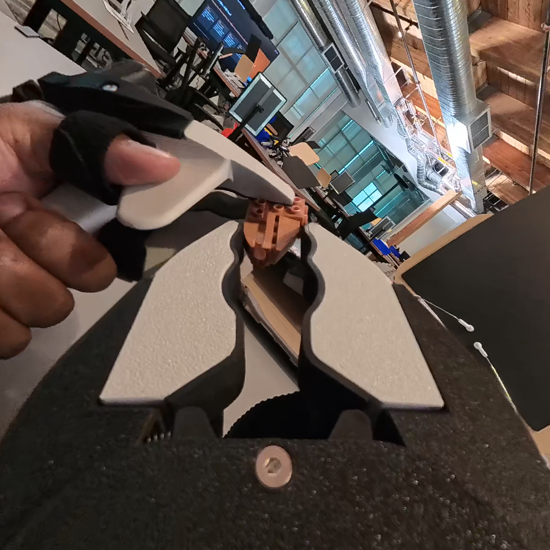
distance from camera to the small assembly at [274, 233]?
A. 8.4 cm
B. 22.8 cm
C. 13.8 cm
C
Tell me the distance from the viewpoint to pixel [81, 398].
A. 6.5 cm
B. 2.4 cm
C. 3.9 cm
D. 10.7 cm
A
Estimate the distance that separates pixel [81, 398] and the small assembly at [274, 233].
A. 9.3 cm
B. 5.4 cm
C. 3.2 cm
A
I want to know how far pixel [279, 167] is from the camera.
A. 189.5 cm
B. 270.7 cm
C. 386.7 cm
B
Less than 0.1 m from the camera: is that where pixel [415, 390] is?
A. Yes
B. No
A
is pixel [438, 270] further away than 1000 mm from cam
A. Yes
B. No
B
